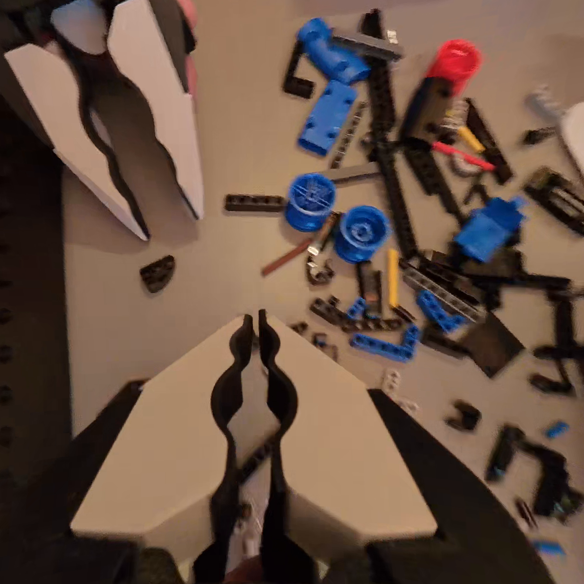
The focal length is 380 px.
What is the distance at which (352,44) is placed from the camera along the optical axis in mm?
311

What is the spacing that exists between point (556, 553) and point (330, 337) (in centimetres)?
17.9

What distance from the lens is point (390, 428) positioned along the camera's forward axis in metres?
0.082

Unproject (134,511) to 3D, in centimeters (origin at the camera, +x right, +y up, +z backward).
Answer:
(-2.7, -3.8, -5.8)

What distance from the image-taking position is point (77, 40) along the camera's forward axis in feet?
0.687

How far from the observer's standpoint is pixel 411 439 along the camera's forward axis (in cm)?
8.0

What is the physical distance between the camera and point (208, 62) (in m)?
0.304

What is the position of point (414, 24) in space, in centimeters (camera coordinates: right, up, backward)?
(9.2, 20.0, -35.0)

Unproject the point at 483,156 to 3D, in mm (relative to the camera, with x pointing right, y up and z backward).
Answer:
(135, 90, -311)

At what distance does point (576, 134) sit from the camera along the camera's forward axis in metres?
0.329

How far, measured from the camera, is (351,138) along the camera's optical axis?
0.951ft

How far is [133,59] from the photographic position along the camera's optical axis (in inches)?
7.71

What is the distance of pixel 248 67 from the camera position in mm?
309
